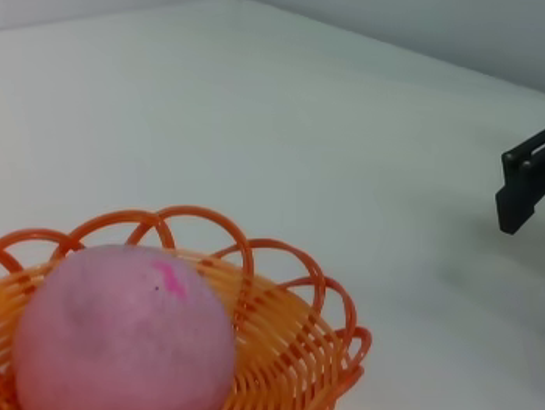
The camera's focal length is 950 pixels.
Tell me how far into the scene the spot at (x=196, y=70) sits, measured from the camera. 63 cm
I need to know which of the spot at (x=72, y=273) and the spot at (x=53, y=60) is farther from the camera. the spot at (x=53, y=60)
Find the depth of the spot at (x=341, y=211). 47 cm
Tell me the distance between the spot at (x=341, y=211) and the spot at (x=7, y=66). 23 cm
